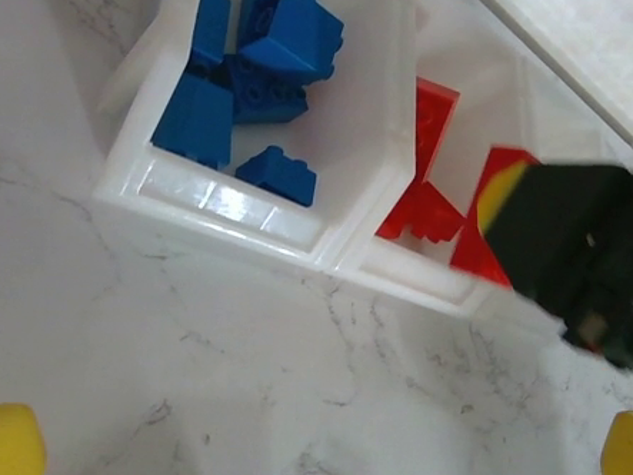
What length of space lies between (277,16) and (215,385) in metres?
0.18

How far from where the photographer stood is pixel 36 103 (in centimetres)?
24.4

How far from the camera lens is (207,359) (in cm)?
26.5

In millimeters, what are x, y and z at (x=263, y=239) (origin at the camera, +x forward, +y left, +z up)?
(264, 25, -1)

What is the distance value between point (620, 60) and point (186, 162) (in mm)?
608

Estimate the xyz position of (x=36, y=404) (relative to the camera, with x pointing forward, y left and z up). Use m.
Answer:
(0.213, 0.109, -0.065)

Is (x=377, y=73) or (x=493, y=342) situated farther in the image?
(x=493, y=342)

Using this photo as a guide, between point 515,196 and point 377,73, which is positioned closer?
point 515,196

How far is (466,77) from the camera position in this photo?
0.40m

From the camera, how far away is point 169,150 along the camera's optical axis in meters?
0.24

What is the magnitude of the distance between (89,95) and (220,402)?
0.16 metres

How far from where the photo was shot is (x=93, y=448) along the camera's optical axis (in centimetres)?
22.1

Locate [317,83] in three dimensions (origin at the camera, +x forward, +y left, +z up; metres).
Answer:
(0.328, -0.001, 0.089)

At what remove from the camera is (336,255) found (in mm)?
284

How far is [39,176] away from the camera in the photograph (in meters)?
0.24

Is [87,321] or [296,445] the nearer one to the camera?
[87,321]

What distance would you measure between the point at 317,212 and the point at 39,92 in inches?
5.34

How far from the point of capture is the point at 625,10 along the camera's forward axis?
584 mm

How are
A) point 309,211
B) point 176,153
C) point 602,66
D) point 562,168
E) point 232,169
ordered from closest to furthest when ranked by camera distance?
point 562,168 < point 176,153 < point 309,211 < point 232,169 < point 602,66

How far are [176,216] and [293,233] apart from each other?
57 millimetres

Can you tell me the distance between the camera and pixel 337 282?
33.2 cm

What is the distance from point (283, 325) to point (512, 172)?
140mm

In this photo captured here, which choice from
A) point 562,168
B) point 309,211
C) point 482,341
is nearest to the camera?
point 562,168
